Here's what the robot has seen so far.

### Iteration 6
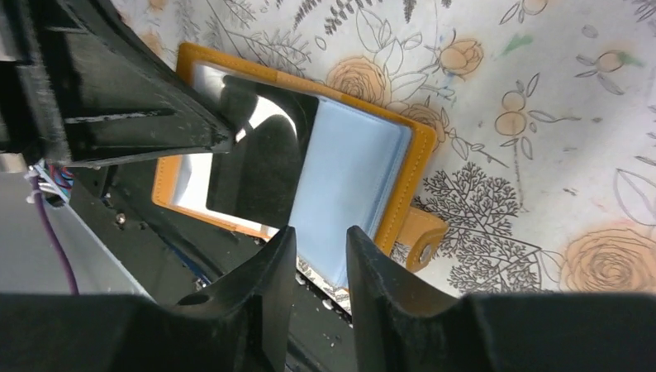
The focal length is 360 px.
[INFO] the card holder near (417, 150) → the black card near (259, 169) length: 9.2cm

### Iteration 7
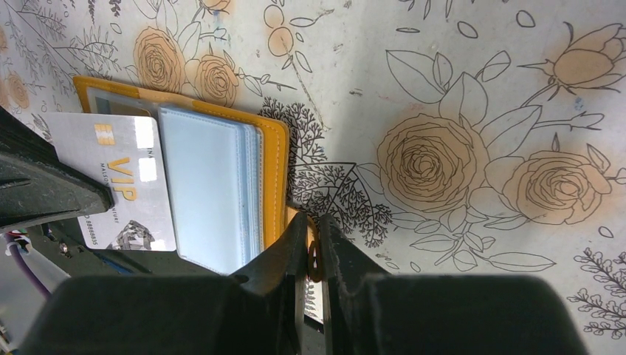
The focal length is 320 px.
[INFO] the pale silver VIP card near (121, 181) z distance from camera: 17.6cm
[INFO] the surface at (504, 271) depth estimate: 12.1cm

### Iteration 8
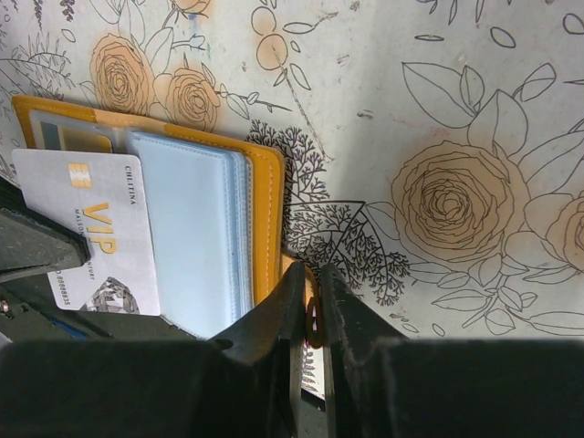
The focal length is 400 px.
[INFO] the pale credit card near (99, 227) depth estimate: 18.6cm

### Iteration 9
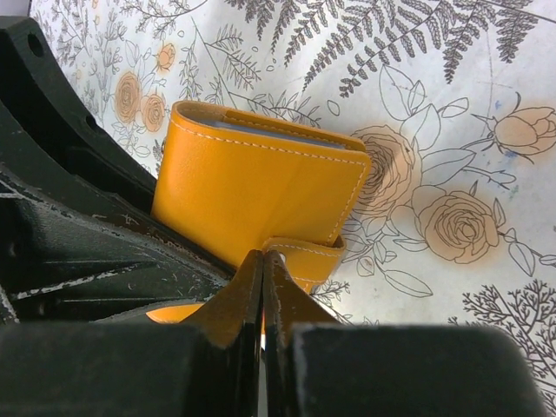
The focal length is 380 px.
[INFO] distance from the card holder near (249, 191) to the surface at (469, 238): 8.3cm
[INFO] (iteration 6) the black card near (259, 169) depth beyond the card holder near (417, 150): 3.8cm
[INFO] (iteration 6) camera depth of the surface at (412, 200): 19.1cm
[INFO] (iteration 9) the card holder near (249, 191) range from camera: 13.4cm
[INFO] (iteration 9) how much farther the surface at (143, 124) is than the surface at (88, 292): 13.1cm
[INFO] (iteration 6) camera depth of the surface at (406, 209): 18.0cm
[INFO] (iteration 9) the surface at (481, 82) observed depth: 13.6cm
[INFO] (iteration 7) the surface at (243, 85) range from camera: 14.8cm
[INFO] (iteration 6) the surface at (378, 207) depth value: 18.1cm
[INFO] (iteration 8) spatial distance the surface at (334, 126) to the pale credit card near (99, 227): 12.1cm
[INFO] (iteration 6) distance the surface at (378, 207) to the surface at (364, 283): 9.5cm
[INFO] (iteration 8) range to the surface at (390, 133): 12.2cm
